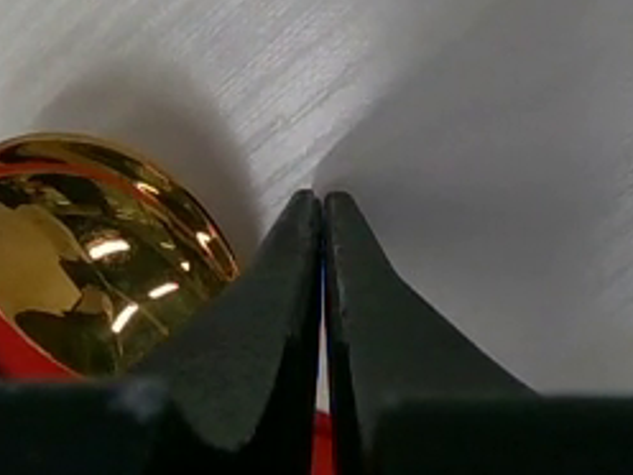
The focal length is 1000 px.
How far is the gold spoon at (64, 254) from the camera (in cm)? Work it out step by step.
Real span ≈ 3.3 cm
Edge pixels: (0, 313), (159, 169)
Span in the image = sqrt((159 - 0)^2 + (313 - 169)^2) = 215 px
Distance from the camera = focal length * real span / span in the image = 1000 * 3.3 / 215 = 15.3 cm
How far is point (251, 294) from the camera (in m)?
0.103
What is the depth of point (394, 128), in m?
0.144
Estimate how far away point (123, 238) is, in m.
0.142
